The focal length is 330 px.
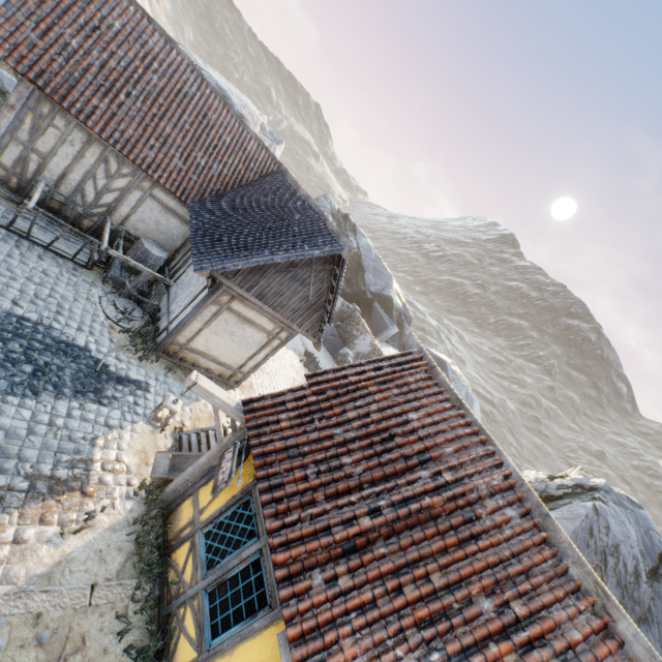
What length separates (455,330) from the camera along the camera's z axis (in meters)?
70.1

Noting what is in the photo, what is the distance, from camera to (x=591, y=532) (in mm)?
9203

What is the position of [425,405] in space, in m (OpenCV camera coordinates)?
(1.73, 1.37, 6.04)

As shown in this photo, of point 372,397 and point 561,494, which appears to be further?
point 561,494

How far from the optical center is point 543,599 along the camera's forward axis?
13.3ft

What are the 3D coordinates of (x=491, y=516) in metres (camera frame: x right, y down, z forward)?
(2.30, 2.66, 4.74)

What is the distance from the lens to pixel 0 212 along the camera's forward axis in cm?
853

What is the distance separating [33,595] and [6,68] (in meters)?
13.3

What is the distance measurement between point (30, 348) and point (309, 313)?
6.68 meters

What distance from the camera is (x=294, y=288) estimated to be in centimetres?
965

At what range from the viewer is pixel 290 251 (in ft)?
28.2

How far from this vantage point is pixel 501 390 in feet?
192

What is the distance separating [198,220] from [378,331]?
17886 mm

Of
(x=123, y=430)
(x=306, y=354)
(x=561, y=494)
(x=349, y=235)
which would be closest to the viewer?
(x=123, y=430)

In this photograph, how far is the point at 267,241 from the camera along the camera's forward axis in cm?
912

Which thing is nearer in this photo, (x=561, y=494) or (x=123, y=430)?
(x=123, y=430)

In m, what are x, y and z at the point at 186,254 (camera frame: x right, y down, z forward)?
(-5.02, -2.65, 11.52)

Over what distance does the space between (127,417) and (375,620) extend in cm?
636

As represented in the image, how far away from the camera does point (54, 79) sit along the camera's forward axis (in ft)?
27.1

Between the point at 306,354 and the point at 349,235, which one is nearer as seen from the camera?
the point at 306,354

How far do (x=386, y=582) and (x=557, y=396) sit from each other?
269 feet

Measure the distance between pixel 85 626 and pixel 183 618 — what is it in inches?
51.2

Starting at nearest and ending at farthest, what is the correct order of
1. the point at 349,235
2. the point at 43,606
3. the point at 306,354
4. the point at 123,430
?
the point at 43,606 < the point at 123,430 < the point at 306,354 < the point at 349,235
